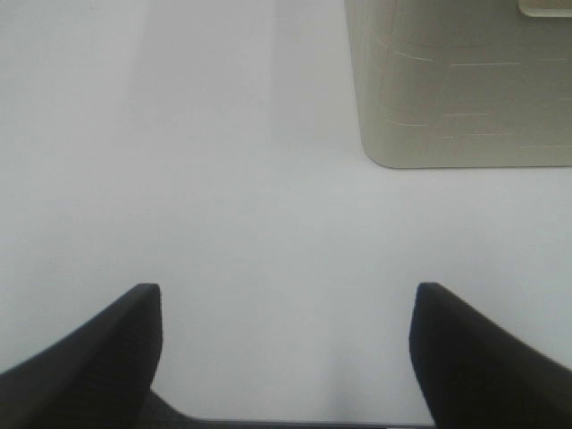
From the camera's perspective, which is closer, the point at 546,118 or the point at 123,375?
the point at 123,375

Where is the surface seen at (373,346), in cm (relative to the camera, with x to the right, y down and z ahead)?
(6.2, 10.5, 32.2)

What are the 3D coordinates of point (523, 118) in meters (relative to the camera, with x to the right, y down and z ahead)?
(0.181, -0.062, 0.344)

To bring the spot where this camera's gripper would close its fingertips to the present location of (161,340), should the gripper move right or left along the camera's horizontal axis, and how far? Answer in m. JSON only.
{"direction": "left", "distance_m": 0.034}

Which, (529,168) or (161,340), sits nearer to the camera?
(161,340)

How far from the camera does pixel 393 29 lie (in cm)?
29.0

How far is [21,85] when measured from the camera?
1.553 ft

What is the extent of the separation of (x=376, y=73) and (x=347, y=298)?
0.559 feet

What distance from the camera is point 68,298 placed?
13.63 inches

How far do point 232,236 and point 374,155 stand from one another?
146 millimetres

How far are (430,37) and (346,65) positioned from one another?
205mm

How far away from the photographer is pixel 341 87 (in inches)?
18.29

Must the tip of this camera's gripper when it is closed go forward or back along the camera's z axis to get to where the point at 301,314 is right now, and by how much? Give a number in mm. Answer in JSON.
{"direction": "forward", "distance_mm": 215}

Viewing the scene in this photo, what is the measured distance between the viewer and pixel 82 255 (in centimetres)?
36.6

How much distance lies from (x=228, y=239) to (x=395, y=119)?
166mm

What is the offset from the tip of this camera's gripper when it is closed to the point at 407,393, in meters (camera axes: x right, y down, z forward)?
(0.081, 0.100, 0.184)

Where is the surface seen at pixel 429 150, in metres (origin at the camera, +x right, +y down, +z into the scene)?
(0.122, -0.041, 0.381)

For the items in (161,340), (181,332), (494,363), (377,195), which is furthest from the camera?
(377,195)

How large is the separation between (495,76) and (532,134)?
0.270ft

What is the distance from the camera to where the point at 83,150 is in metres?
0.42

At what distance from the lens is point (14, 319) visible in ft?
1.11

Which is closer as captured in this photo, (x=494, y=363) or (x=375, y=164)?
(x=494, y=363)

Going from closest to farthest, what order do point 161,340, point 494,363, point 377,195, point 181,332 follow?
point 494,363 < point 161,340 < point 181,332 < point 377,195

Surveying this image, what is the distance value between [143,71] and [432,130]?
30.7 centimetres

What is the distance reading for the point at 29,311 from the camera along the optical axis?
0.34 metres

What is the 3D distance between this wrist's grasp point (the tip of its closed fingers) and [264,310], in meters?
0.22

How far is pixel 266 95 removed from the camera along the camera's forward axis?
1.509 feet
